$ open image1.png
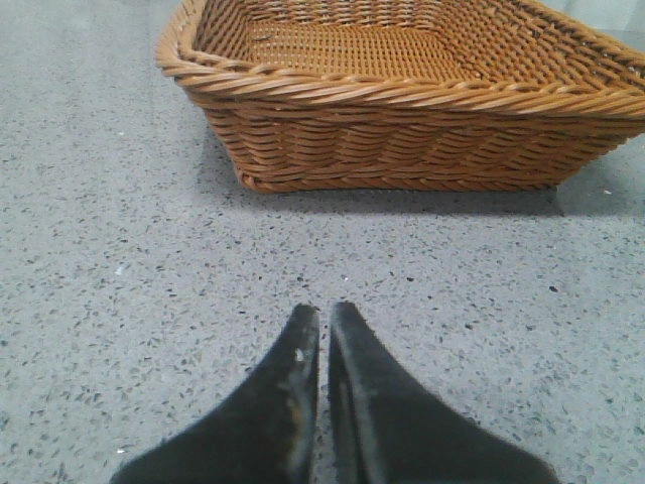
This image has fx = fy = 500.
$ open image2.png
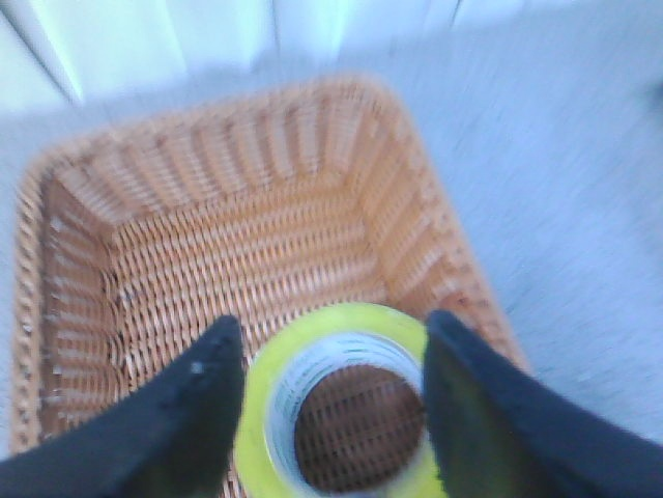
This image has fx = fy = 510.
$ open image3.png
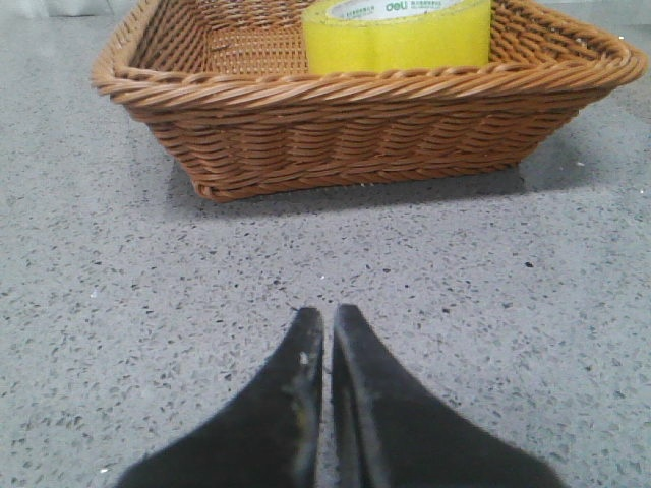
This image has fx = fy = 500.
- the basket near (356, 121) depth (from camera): 20.7 centimeters
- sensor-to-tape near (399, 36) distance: 25.9 centimeters
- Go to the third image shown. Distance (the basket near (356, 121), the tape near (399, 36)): 7.9 centimeters
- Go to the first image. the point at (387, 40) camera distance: 43.5 centimeters
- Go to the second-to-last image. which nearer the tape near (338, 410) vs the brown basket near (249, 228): the tape
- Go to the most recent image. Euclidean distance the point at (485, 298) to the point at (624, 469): 6.9 centimeters
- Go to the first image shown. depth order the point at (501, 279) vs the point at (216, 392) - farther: the point at (501, 279)
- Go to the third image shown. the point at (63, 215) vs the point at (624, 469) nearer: the point at (624, 469)
